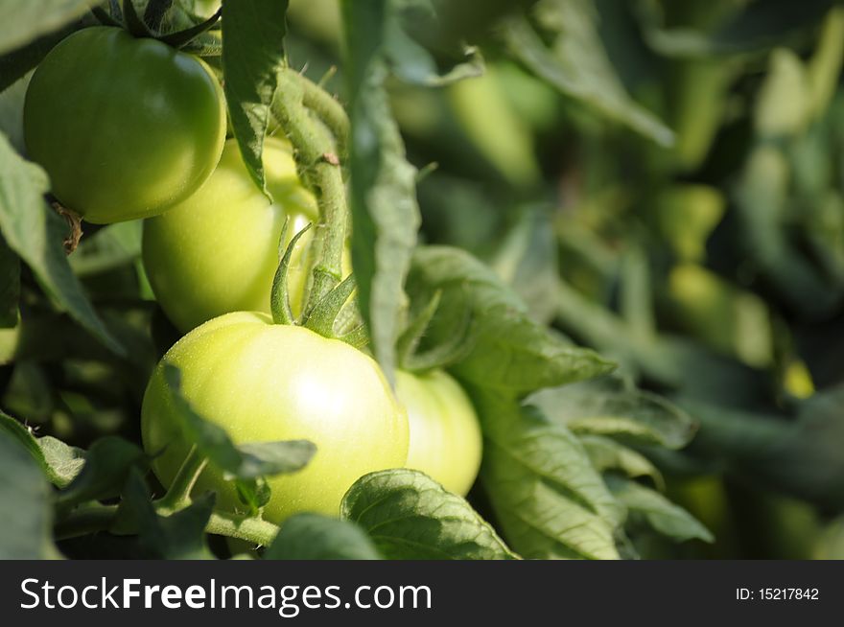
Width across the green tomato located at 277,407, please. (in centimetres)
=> 6.9
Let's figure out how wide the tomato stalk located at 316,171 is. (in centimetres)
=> 1.2
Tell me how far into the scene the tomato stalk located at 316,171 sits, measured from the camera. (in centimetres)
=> 46.4
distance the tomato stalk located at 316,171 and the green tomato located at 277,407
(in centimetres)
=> 8.8
